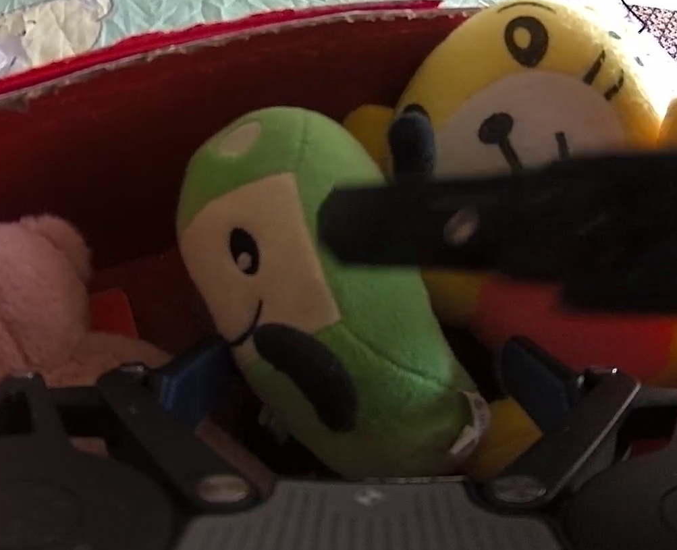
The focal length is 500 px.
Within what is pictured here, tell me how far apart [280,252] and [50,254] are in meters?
0.082

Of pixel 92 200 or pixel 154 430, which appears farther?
pixel 92 200

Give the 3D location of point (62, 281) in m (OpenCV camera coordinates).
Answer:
(-0.089, 0.004, 0.144)

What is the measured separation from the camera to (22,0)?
34.2 cm

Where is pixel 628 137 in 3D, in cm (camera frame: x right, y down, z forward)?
(9.2, -4.2, 13.6)

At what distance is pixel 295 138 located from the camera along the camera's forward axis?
12.1 centimetres

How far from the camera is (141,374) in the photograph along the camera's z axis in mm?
100

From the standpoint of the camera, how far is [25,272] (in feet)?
0.442

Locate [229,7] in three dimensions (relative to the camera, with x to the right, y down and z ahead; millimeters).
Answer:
(-94, -219, 367)

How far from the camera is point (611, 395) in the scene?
3.32 inches

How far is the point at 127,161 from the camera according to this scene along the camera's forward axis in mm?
184

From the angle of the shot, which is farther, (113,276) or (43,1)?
(43,1)

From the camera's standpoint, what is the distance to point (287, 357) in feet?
0.410

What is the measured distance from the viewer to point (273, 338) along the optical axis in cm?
12.7

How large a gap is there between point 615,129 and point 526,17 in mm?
48

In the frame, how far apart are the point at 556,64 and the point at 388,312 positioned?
97mm

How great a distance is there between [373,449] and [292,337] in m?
0.038

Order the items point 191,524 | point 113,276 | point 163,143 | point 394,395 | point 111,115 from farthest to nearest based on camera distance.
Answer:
point 113,276 → point 163,143 → point 111,115 → point 394,395 → point 191,524

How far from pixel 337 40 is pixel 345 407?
0.136m

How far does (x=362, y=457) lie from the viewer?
0.435 ft

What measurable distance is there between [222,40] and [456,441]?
150 millimetres

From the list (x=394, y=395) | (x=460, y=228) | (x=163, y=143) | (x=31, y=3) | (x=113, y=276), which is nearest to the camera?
(x=460, y=228)
